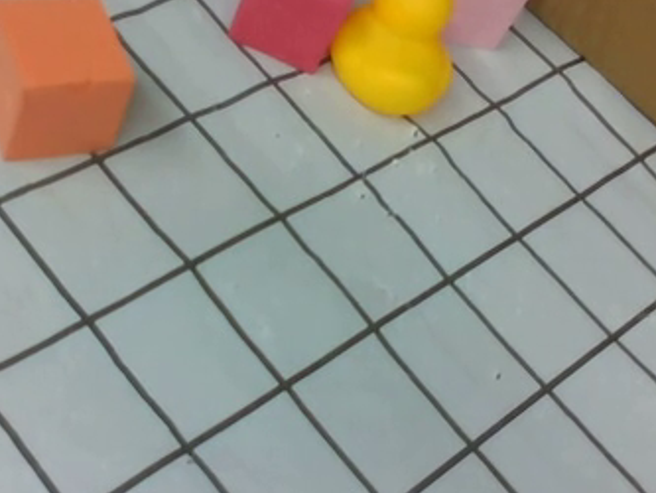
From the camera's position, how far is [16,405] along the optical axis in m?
0.32

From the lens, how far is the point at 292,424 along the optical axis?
0.35 metres

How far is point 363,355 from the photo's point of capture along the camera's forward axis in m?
0.37

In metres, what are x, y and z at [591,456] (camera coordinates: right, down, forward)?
(0.084, 0.067, 0.385)

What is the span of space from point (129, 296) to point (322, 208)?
0.08 meters

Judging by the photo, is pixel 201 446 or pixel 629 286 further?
pixel 629 286

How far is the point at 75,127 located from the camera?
14.40 inches

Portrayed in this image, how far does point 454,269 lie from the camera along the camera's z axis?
1.345 ft

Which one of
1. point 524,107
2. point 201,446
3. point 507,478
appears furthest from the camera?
point 524,107

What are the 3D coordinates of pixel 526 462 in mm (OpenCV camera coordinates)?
(61, 67, 374)

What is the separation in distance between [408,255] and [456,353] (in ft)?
0.13

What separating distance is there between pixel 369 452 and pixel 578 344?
0.10m

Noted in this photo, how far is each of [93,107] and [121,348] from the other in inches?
2.95

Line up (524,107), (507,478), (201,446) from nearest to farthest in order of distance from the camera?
(201,446) < (507,478) < (524,107)

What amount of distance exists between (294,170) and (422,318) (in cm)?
6.7

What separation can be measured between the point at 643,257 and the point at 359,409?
14.4 centimetres

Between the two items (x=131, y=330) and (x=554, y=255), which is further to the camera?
(x=554, y=255)

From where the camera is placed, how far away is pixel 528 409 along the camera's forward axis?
0.39 metres

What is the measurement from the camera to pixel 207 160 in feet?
1.30

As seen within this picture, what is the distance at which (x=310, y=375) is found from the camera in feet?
1.19

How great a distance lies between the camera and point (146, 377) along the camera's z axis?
339 mm

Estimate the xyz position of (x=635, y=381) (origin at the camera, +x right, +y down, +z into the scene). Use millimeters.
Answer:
(103, 46, 411)

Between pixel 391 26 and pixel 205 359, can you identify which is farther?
pixel 391 26
